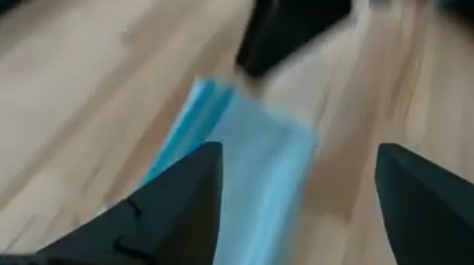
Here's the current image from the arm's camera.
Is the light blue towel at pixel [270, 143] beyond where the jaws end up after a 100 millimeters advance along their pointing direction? yes
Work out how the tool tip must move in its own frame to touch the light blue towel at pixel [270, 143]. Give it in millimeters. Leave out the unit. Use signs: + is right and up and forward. (-8, -90, 187)
